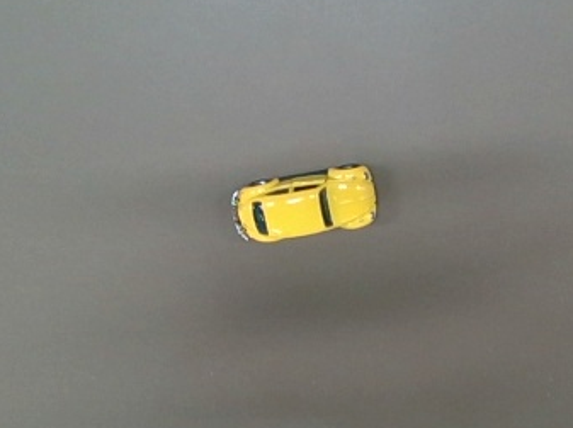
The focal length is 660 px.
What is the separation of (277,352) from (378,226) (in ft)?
0.455

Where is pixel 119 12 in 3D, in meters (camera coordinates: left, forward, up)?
(0.120, 0.492, 0.146)

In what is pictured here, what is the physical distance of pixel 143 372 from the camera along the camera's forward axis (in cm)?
57.3

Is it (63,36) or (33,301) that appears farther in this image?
(33,301)

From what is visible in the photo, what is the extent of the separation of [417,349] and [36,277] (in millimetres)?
320

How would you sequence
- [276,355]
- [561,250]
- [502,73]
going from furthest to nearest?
[276,355]
[561,250]
[502,73]

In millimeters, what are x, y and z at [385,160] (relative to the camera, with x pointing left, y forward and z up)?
(-76, 504, 41)

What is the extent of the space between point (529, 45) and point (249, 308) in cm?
30.0

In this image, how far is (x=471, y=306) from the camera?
0.531 m

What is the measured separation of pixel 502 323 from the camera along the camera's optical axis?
53.2 cm

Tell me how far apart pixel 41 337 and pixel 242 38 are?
0.302 meters

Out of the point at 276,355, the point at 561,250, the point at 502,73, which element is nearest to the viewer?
the point at 502,73

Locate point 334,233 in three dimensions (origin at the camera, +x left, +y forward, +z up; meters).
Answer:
(-0.039, 0.524, -0.016)

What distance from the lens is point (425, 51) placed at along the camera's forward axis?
479 mm

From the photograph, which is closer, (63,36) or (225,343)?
(63,36)

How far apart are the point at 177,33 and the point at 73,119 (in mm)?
105

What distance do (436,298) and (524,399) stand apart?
125 millimetres

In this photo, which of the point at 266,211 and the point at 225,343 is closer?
the point at 266,211

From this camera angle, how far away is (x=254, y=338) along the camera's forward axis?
21.90 inches

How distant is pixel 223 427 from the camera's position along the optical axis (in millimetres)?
582

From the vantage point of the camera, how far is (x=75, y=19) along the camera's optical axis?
496mm

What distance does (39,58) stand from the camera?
0.506m

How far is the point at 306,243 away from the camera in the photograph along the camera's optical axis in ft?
1.736
